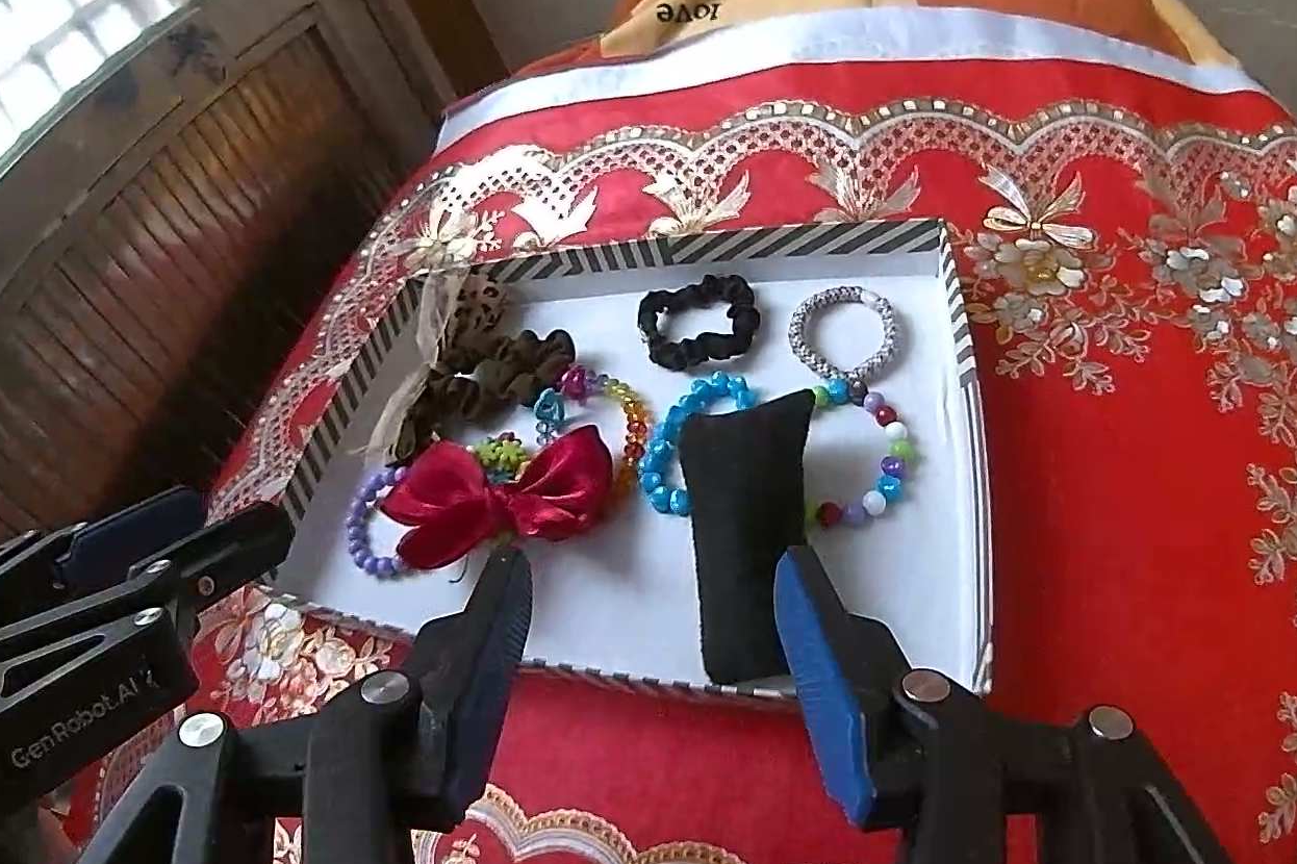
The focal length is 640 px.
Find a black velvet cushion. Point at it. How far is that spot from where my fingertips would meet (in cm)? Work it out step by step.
Where the fingertips would meet: at (647, 578), depth ≈ 12.9 cm
Black velvet cushion: at (743, 463), depth ≈ 23.7 cm
Ahead = object depth - fingertip depth = 23.7 - 12.9 = 10.8 cm
Right of the fingertips ≈ 3.6 cm
Down from the fingertips ≈ -1.3 cm
Straight-line distance = sqrt(ahead^2 + right^2 + down^2) = sqrt(10.8^2 + 3.6^2 + (-1.3)^2) = 11.5 cm
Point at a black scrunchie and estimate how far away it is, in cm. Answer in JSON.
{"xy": [675, 355], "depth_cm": 31.6}
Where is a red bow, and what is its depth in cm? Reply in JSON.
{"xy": [449, 501], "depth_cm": 27.5}
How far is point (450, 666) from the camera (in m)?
0.08
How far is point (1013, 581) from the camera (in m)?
0.20
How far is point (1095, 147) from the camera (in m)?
0.31
